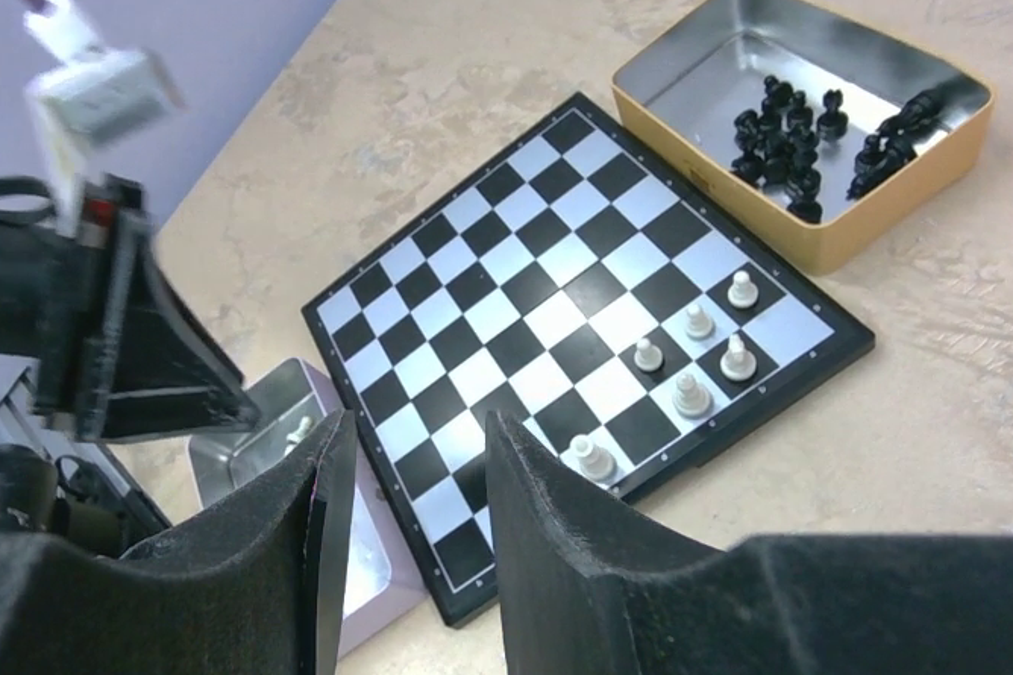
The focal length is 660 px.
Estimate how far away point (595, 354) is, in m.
0.406
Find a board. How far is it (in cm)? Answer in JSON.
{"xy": [499, 269], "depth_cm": 46.9}
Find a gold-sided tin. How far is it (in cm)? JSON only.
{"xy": [833, 231], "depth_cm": 34.6}
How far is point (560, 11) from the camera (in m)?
0.580
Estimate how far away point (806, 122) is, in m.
0.417
